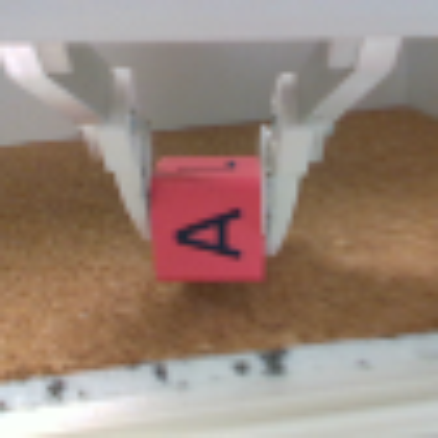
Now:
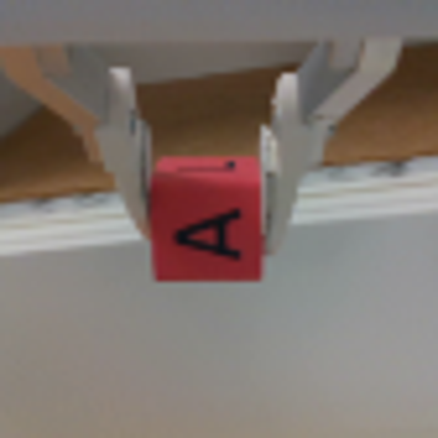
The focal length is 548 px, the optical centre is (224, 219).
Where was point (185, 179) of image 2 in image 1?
moved
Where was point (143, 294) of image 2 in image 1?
out of view
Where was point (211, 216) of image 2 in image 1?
moved
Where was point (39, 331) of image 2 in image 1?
out of view
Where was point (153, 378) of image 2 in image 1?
out of view
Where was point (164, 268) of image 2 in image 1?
moved
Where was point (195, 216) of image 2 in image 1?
moved
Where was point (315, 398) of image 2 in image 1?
out of view
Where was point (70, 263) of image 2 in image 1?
out of view
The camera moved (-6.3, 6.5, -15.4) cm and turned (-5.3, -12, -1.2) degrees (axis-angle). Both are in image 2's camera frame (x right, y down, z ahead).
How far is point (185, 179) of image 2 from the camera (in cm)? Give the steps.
Same point in image 1: it moved, so can't triangulate
Estimated depth ≈ 19.1 cm
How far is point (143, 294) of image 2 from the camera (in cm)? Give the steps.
Same point in image 1: out of view, so can't triangulate
Estimated depth ≈ 29.8 cm
